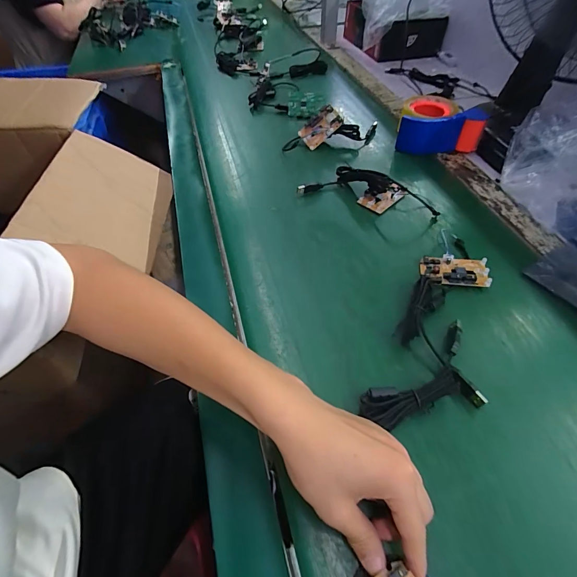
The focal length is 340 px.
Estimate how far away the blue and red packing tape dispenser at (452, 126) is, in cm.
62.6
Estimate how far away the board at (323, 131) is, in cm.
63.1
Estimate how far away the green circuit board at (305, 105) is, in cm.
69.9
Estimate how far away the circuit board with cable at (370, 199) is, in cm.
52.6
